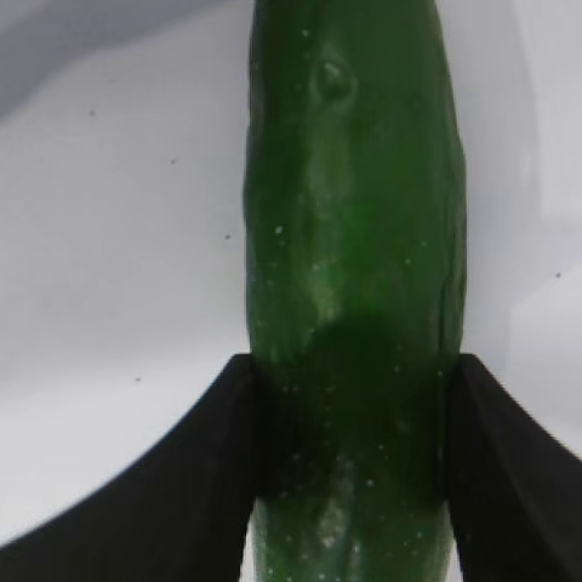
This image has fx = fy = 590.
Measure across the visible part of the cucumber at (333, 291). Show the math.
True span ≈ 4.1 cm
Edge pixels: (246, 291), (466, 291)
Apparent span = 466 − 246 = 220 px
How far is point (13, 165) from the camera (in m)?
0.13
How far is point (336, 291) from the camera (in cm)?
9.7
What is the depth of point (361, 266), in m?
0.10
